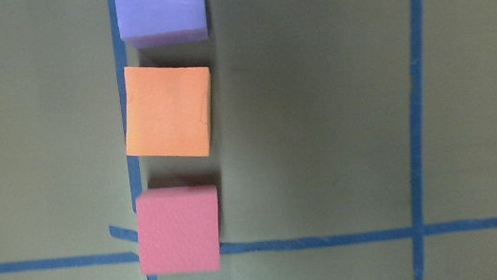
To fit around the orange block at column 166, row 97, the fingers should spread 0.057 m.
In camera coordinates, the purple block at column 161, row 0 has a depth of 0.293 m.
